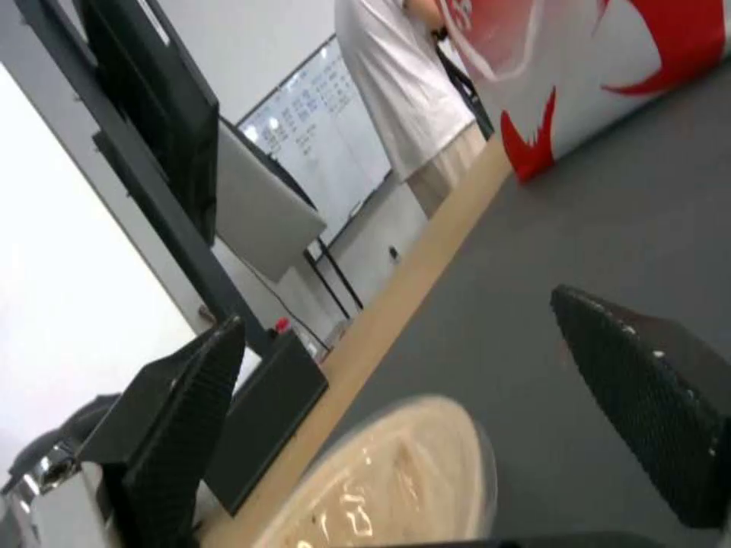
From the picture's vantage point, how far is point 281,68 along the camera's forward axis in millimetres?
2757

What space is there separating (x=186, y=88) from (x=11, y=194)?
0.923 ft

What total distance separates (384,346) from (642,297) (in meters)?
0.333

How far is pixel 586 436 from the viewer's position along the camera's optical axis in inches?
7.64

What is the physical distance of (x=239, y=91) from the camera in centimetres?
261.4

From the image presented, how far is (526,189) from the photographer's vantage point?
0.521m

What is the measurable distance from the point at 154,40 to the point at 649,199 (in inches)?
28.26

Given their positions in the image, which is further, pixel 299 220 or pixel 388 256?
pixel 388 256

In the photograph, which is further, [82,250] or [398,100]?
[398,100]

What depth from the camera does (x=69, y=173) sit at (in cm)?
58.1

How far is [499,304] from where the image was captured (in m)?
0.358

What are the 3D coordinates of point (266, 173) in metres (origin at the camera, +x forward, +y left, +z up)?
(1.633, 0.445, 0.355)

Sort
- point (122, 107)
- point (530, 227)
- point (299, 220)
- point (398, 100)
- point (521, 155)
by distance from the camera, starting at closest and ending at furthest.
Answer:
point (530, 227)
point (521, 155)
point (122, 107)
point (398, 100)
point (299, 220)

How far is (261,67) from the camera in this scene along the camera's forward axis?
2697 millimetres

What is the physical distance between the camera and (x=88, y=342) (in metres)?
0.575

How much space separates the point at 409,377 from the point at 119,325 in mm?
493

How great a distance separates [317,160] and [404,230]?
848 millimetres

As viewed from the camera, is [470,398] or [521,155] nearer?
[470,398]

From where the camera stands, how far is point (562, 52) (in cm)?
39.8

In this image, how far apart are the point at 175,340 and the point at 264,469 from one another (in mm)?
236

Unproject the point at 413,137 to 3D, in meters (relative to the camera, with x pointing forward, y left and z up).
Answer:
(1.290, -0.161, 0.373)

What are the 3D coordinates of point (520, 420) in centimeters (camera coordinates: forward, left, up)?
(23.6, -9.7, -6.7)

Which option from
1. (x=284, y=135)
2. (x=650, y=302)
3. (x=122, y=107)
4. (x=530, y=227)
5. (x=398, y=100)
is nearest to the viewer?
(x=650, y=302)
